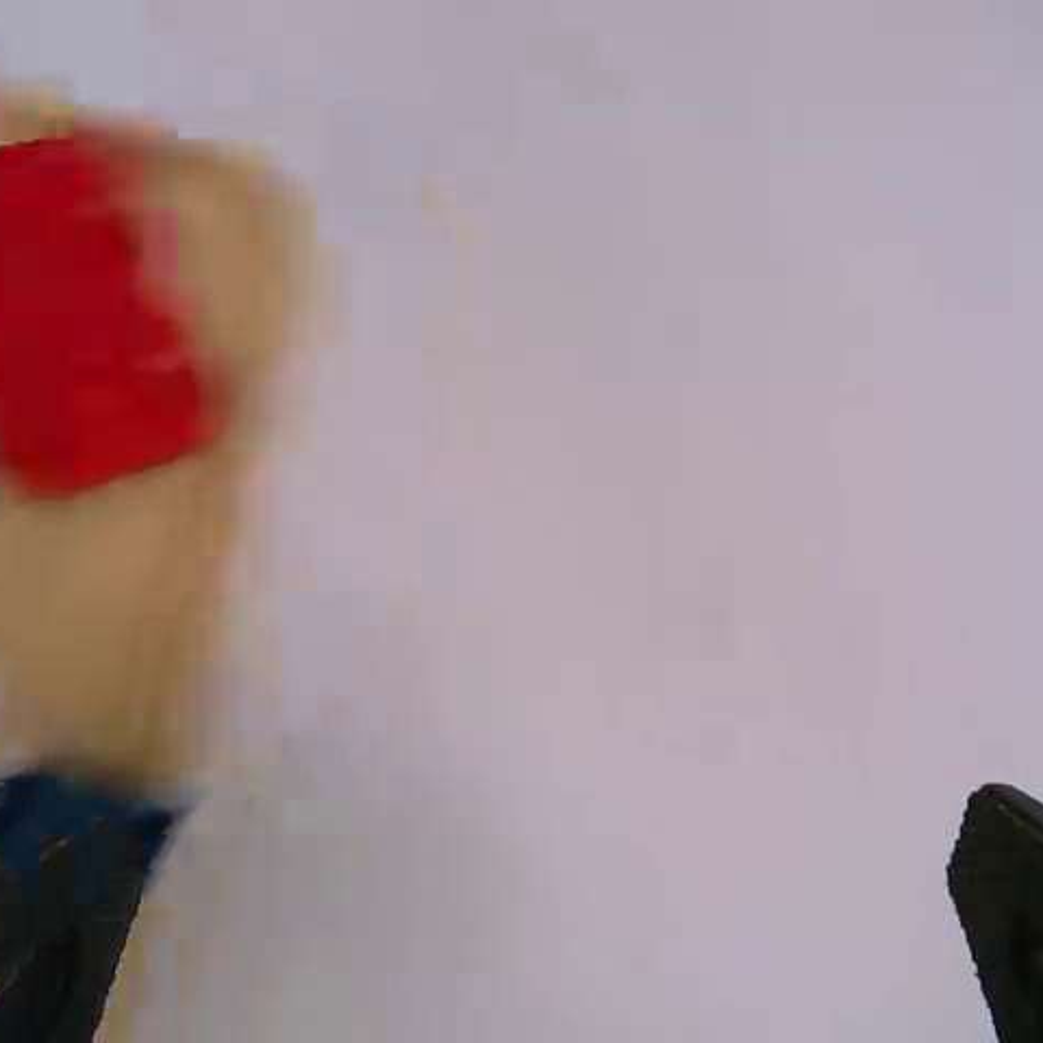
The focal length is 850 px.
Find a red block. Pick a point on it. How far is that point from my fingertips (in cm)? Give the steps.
Where the fingertips would meet: at (548, 837), depth ≈ 9.5 cm
Red block: at (72, 327), depth ≈ 22.6 cm
Ahead = object depth − fingertip depth = 22.6 − 9.5 = 13.1 cm
Right of the fingertips ≈ -12.7 cm
Down from the fingertips ≈ -8.9 cm
Total distance = √(ahead² + right² + down²) = √(13.1² + (-12.7)² + (-8.9)²) = 20.3 cm
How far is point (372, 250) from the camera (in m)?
0.267
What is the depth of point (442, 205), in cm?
27.6
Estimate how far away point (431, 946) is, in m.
0.221
